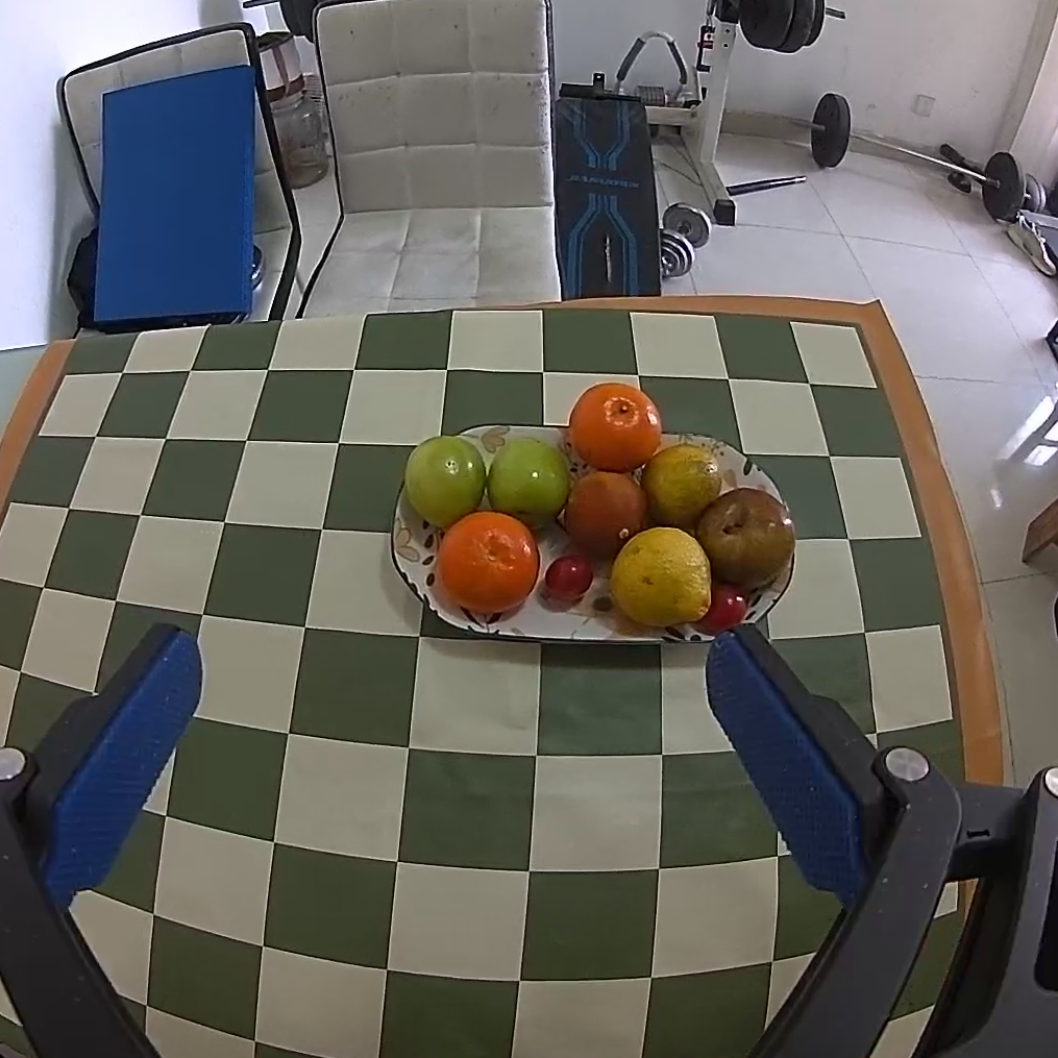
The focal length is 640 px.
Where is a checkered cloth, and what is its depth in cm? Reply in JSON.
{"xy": [413, 854], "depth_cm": 32.7}
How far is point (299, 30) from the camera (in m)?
1.435
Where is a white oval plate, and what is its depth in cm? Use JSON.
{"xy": [592, 618], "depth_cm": 39.0}
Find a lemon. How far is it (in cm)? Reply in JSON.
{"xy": [662, 571], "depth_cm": 34.8}
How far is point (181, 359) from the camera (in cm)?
56.2
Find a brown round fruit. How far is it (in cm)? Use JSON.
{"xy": [604, 515], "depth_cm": 38.5}
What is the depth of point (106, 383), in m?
0.556
